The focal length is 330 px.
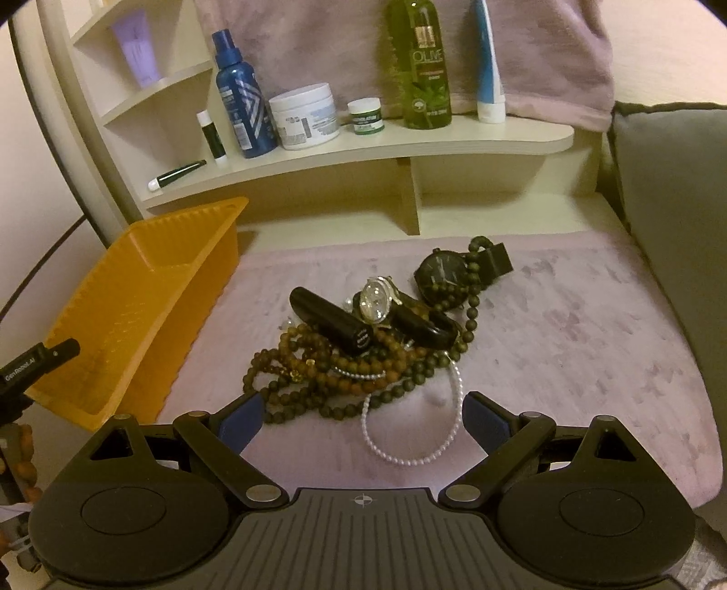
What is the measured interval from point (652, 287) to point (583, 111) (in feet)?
0.63

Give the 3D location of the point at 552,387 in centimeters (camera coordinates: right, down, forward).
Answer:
(12.4, 4.8, 19.3)

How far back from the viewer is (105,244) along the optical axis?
0.50m

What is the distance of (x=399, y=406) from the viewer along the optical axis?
0.690ft

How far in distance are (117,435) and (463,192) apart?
40.2cm

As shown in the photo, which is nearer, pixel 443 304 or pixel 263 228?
pixel 443 304

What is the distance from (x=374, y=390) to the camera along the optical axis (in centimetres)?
21.3

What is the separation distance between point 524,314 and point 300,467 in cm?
19.3

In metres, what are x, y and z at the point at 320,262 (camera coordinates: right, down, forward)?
(-0.041, -0.050, 0.330)

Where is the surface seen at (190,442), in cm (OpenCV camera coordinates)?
(-4.1, 3.1, 7.0)

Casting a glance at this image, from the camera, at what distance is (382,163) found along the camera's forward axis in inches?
14.85

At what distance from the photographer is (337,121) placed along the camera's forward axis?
306mm

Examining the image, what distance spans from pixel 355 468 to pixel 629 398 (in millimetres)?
188

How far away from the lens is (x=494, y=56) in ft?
0.72

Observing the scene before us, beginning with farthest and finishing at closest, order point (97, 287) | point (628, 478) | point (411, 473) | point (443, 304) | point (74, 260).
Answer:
point (74, 260), point (97, 287), point (443, 304), point (411, 473), point (628, 478)

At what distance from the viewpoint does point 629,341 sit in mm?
197

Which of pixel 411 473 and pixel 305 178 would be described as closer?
pixel 411 473

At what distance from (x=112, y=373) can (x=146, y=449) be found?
315 mm

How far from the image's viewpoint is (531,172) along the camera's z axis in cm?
34.1

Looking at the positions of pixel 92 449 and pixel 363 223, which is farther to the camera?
pixel 363 223

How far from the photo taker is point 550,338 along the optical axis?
21.8cm

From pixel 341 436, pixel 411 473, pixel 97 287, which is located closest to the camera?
pixel 411 473

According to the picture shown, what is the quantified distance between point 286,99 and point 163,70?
0.21 metres
